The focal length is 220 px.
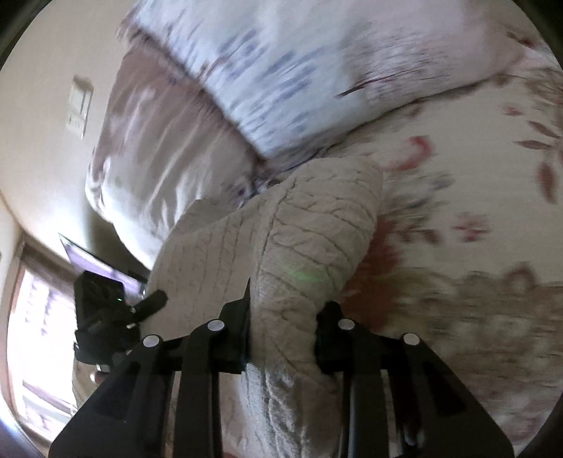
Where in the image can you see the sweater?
(310,240)

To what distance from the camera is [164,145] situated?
0.886 ft

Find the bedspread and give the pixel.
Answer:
[474,183]

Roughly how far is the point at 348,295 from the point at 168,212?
321mm

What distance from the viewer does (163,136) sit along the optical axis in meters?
0.262

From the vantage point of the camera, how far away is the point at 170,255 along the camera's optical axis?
20.7 centimetres

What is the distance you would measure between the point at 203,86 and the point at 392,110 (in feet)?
0.796

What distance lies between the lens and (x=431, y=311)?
0.103 metres

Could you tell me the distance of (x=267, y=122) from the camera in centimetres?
23.3

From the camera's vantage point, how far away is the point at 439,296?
103 mm

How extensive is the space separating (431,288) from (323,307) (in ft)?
0.246

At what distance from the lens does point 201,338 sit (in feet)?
0.241

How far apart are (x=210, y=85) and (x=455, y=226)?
0.298 meters

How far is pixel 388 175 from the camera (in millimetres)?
176

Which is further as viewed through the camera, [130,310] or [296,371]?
[130,310]

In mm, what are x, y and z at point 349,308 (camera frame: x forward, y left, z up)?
(147, -50, -58)

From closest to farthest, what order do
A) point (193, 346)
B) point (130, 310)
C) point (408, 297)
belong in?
point (193, 346) → point (408, 297) → point (130, 310)

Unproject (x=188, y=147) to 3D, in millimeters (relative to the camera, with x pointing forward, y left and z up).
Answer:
(277, 134, 117)

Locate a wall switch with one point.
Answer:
(79,105)

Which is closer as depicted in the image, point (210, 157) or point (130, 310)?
point (130, 310)
